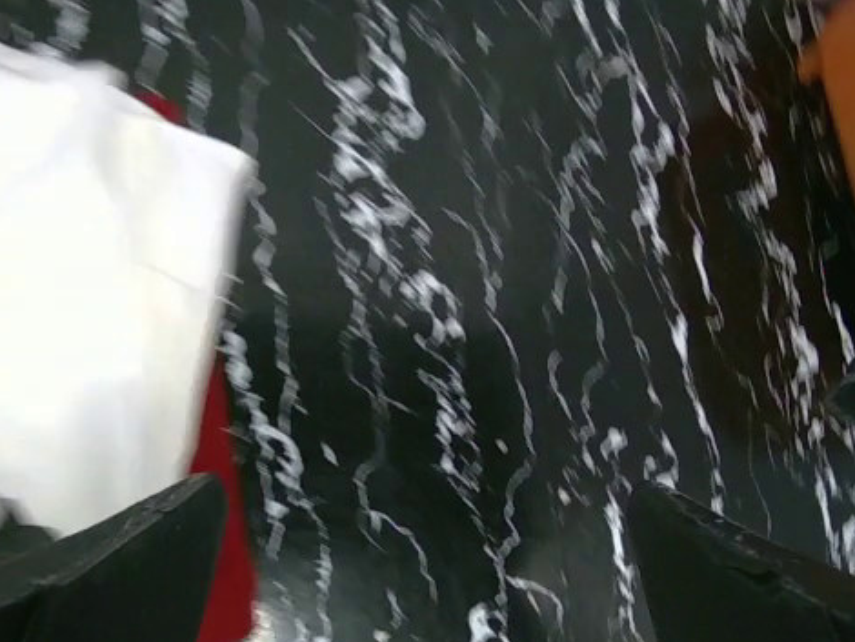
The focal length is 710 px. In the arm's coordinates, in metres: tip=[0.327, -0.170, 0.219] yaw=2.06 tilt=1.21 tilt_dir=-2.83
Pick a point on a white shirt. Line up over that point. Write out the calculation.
White shirt: pixel (17, 297)
Going straight down, the gripper lands at: (245, 573)
Error right in the image ≈ -0.094 m
Error up in the image ≈ 0.067 m
Image right, in the arm's axes = (cos(yaw), sin(yaw)) = (cos(2.06), sin(2.06)) = (-0.470, 0.883)
Image up, in the arm's axes = (-sin(yaw), cos(yaw)) = (-0.883, -0.470)
Move = error right × image right + error up × image up = -0.094 × (-0.470, 0.883) + 0.067 × (-0.883, -0.470) = (-0.015, -0.114) m
Target = tip + move = (0.327, -0.170) + (-0.015, -0.114) = (0.312, -0.284) m
Distance to move = √((-0.015)² + (-0.114)²) = 0.115 m
Lined up before the move (within 0.02 m)? 0.115 ≥ 0.02, so no
